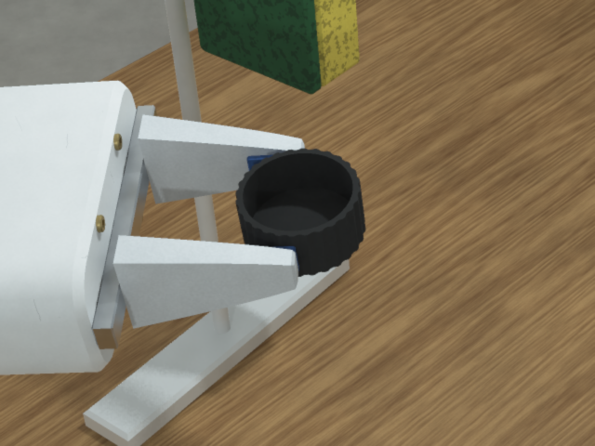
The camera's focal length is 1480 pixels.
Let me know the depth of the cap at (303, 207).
442 mm
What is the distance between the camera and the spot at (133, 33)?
2307 mm
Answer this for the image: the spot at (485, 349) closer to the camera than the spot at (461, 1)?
yes
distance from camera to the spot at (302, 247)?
418 mm
